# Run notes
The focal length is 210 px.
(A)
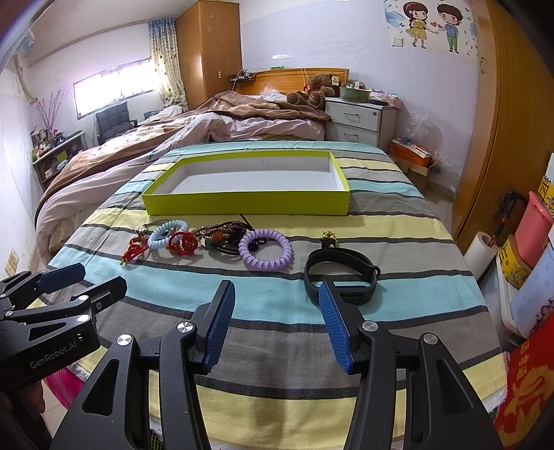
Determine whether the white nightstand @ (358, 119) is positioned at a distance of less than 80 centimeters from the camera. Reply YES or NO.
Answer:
NO.
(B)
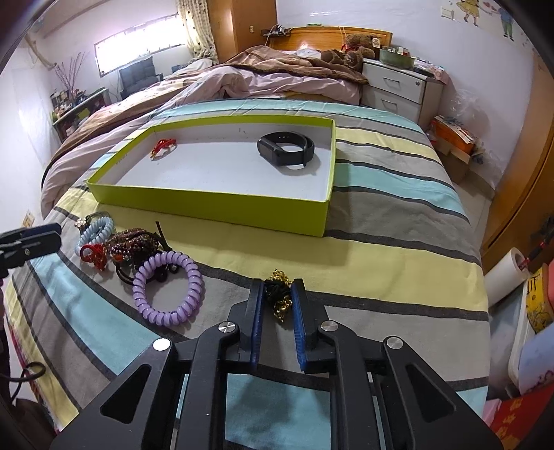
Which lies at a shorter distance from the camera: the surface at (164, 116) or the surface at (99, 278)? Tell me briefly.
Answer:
That would be the surface at (99, 278).
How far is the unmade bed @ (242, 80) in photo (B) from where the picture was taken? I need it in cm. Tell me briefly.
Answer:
About 73.1 centimeters from the camera.
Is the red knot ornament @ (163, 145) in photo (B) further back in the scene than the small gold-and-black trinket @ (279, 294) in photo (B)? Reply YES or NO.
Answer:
YES.
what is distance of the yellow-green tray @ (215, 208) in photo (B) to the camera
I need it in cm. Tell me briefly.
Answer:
15.3 centimeters, roughly.
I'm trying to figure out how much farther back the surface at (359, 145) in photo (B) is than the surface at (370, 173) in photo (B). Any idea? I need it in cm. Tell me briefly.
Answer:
4.0 centimeters farther.
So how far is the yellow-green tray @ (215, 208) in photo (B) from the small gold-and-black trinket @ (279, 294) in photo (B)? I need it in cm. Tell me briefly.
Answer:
Close to 7.9 centimeters.
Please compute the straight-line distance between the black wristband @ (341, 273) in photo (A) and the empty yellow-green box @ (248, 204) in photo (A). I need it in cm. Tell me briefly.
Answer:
approx 13.5 centimeters
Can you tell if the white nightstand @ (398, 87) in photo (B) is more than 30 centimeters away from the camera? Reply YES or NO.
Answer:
YES.
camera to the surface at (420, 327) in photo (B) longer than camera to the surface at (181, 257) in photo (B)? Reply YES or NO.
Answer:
NO.
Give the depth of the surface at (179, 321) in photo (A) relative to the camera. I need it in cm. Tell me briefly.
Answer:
Estimated at 15.0 centimeters.
